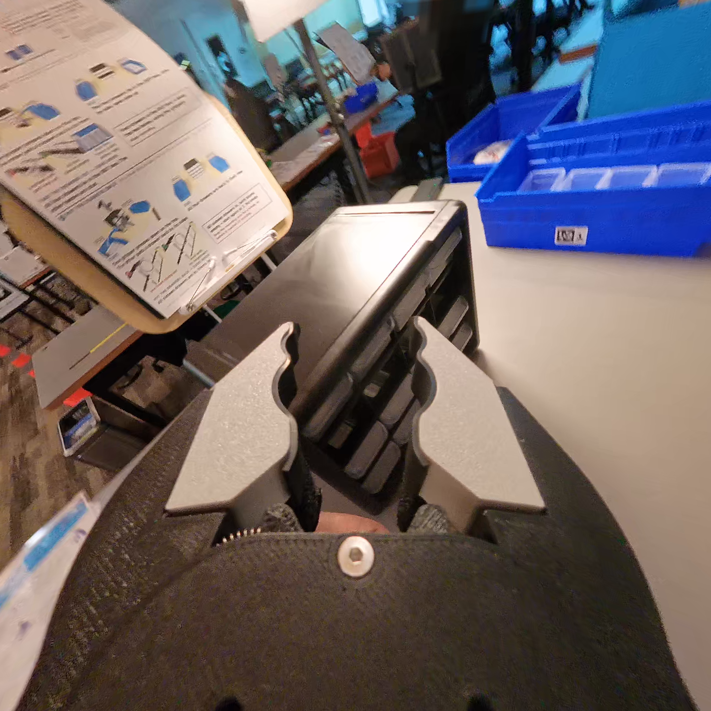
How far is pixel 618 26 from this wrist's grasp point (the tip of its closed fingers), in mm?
937

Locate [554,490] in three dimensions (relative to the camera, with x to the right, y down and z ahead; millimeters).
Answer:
(43, 29, 64)

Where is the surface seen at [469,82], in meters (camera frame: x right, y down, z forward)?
(0.717, -1.719, 1.878)

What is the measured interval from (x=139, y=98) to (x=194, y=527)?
1.952ft

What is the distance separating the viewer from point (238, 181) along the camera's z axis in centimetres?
48.9

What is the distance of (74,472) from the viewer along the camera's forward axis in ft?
6.56

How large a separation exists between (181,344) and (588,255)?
1858mm

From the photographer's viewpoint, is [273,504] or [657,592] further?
[657,592]

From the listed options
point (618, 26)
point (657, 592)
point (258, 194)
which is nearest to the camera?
point (657, 592)

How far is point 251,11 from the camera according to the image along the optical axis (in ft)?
1.57

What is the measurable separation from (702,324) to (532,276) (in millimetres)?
195

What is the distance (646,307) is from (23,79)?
0.83 m

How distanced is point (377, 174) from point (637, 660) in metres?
3.69

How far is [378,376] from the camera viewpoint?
0.944 ft

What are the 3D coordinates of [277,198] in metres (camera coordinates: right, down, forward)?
(-0.140, -0.281, 0.534)

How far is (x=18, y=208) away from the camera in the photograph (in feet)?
1.19

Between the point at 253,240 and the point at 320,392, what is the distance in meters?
0.43

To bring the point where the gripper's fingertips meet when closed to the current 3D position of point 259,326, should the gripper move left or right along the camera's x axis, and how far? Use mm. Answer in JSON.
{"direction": "left", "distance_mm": 85}

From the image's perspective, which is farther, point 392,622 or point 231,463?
point 231,463

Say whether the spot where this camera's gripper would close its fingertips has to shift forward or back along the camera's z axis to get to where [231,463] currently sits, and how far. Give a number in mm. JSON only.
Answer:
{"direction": "back", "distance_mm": 82}

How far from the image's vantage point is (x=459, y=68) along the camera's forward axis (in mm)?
1766

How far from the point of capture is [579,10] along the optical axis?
3148 mm

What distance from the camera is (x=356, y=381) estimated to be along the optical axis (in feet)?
0.80

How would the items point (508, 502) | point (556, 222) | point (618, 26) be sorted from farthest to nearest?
point (618, 26) > point (556, 222) > point (508, 502)

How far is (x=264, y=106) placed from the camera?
3.39m

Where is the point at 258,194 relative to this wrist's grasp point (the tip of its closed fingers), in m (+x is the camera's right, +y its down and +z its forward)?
(-0.166, -0.261, 0.360)

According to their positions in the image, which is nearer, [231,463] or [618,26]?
[231,463]
